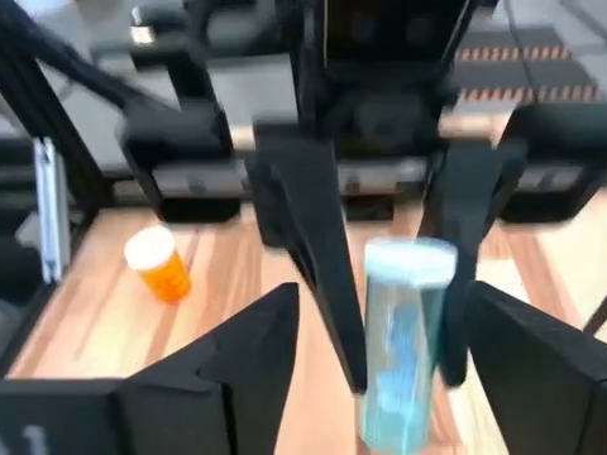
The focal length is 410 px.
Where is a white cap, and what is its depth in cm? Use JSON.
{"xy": [414, 263], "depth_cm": 10.8}
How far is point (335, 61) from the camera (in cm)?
14.1
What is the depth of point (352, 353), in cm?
11.9
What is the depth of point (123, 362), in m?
0.379
